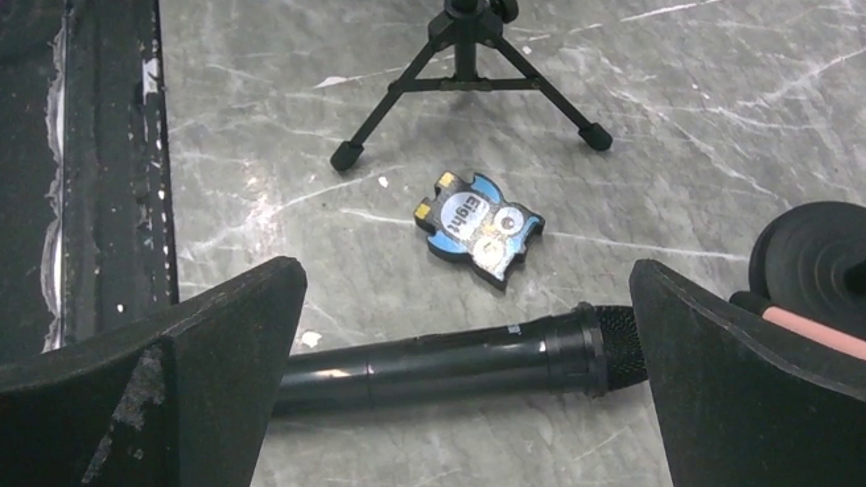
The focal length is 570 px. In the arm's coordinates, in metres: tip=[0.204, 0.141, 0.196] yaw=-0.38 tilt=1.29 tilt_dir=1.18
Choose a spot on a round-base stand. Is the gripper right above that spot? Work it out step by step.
Round-base stand: pixel (825, 236)
Going straight down, the gripper lands at: (469, 363)
Gap right in the image ≈ 0.215 m
Gap up in the image ≈ 0.076 m
Image right, in the arm's axes = (cos(yaw), sin(yaw)) = (cos(-0.38), sin(-0.38)) = (0.929, -0.371)
Image up, in the arm's axes = (-sin(yaw), cos(yaw)) = (0.371, 0.929)
Move = gap right * image right + gap up * image up = 0.215 * (0.929, -0.371) + 0.076 * (0.371, 0.929) = (0.228, -0.009) m
Goal = tip + move = (0.204, 0.141) + (0.228, -0.009) = (0.432, 0.132) m
Distance to move = sqrt(0.228^2 + (-0.009)^2) = 0.228 m
Lined up (within 0.02 m)? 0.228 >= 0.02, so no
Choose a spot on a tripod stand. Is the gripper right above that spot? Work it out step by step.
Tripod stand: pixel (471, 20)
Going straight down, the gripper lands at: (469, 363)
Gap right in the image ≈ 0.001 m
Gap up in the image ≈ 0.179 m
Image right, in the arm's axes = (cos(yaw), sin(yaw)) = (cos(-0.38), sin(-0.38)) = (0.929, -0.371)
Image up, in the arm's axes = (-sin(yaw), cos(yaw)) = (0.371, 0.929)
Move = gap right * image right + gap up * image up = 0.001 * (0.929, -0.371) + 0.179 * (0.371, 0.929) = (0.067, 0.166) m
Goal = tip + move = (0.204, 0.141) + (0.067, 0.166) = (0.271, 0.307) m
Distance to move = sqrt(0.067^2 + 0.166^2) = 0.179 m
Lined up (within 0.02 m)? 0.179 >= 0.02, so no
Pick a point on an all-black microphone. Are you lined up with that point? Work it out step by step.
All-black microphone: pixel (565, 353)
Going straight down, the gripper lands at: (469, 363)
Gap right in the image ≈ 0.049 m
Gap up in the image ≈ 0.004 m
Image right, in the arm's axes = (cos(yaw), sin(yaw)) = (cos(-0.38), sin(-0.38)) = (0.929, -0.371)
Image up, in the arm's axes = (-sin(yaw), cos(yaw)) = (0.371, 0.929)
Move = gap right * image right + gap up * image up = 0.049 * (0.929, -0.371) + 0.004 * (0.371, 0.929) = (0.047, -0.014) m
Goal = tip + move = (0.204, 0.141) + (0.047, -0.014) = (0.251, 0.127) m
Distance to move = sqrt(0.047^2 + (-0.014)^2) = 0.049 m
Lined up (within 0.02 m)? 0.049 >= 0.02, so no
